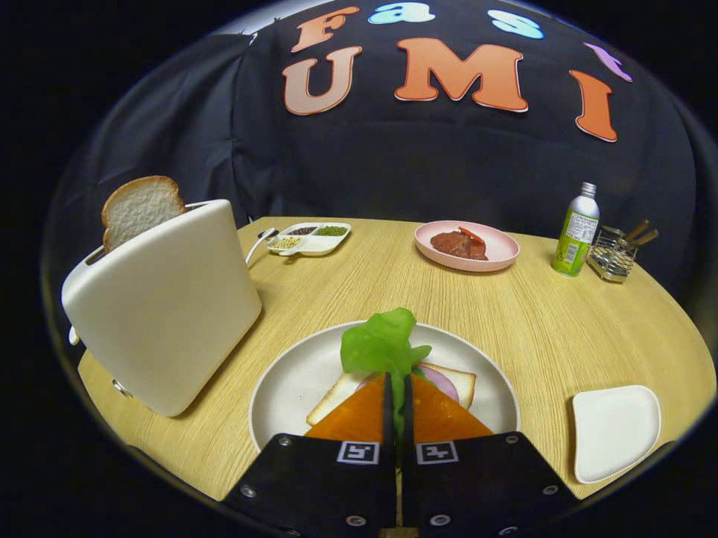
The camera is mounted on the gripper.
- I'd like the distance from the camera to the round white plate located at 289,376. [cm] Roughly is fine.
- 19 centimetres
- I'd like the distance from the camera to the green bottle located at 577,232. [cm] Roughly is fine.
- 30 centimetres
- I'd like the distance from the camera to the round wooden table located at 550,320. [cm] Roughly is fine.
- 24 centimetres
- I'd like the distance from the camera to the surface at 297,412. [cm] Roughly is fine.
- 16 centimetres
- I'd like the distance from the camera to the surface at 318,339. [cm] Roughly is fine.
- 21 centimetres
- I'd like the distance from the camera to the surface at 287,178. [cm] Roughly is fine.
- 85 centimetres
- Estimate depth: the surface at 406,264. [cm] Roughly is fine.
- 42 centimetres
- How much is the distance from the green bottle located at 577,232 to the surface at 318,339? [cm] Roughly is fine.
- 45 centimetres
